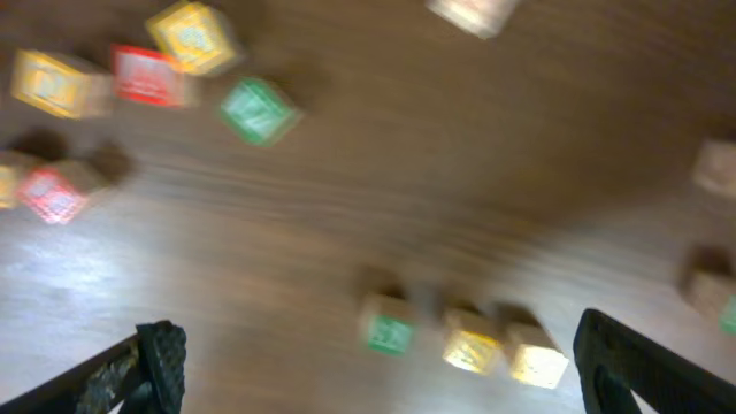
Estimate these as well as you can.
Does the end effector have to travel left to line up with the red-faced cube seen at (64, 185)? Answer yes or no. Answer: yes
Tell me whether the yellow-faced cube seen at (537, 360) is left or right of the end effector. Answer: right
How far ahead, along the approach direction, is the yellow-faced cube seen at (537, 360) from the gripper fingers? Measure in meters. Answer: 0.129 m
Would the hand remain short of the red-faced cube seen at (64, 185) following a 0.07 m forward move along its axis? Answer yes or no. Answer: yes
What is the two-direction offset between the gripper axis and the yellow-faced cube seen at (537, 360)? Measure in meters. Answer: 0.127 m to the right; 0.154 m down
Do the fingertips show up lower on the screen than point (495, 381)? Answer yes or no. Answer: no
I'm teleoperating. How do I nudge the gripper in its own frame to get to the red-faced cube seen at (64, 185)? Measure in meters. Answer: 0.201 m to the left; 0.023 m down; 0.155 m forward
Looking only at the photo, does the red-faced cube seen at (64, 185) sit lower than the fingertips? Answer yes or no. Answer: no
